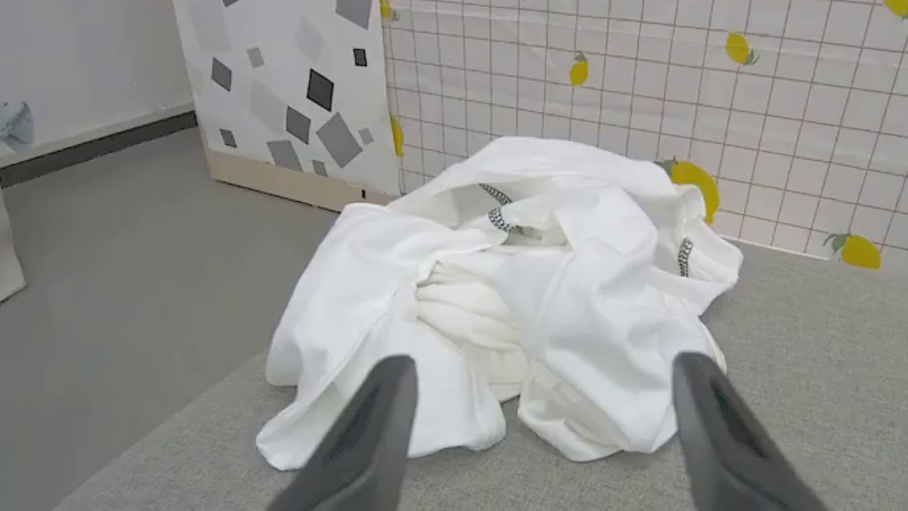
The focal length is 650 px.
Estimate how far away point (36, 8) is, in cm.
144.4
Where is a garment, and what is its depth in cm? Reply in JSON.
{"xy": [540, 271], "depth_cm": 28.8}
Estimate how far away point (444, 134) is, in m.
1.178
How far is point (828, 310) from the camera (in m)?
0.411
